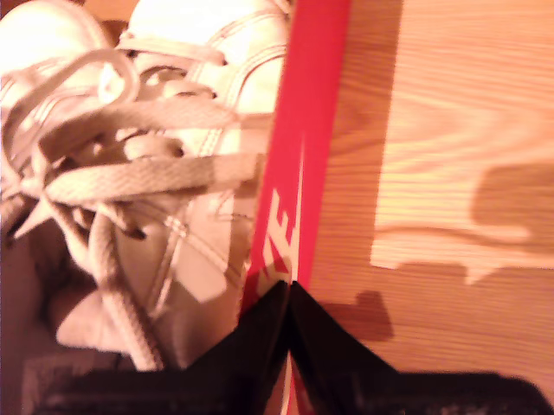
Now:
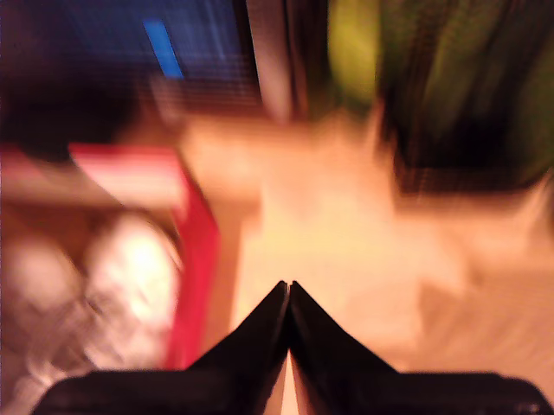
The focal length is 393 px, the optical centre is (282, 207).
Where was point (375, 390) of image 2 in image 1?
on the gripper
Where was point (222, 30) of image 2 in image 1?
out of view
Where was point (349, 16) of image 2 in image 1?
out of view
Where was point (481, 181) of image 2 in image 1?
out of view
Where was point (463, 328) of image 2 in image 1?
out of view
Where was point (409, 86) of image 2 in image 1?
out of view
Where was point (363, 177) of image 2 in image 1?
out of view
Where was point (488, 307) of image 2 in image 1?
out of view
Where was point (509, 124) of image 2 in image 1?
out of view
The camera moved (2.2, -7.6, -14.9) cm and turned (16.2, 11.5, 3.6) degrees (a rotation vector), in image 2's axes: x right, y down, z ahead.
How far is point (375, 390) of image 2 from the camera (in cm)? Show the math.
Same point in image 1: it moves with the camera, so can't triangulate
Estimated depth ~ 5.4 cm
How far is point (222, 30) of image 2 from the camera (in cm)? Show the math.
Same point in image 1: out of view, so can't triangulate
Estimated depth ~ 27.3 cm
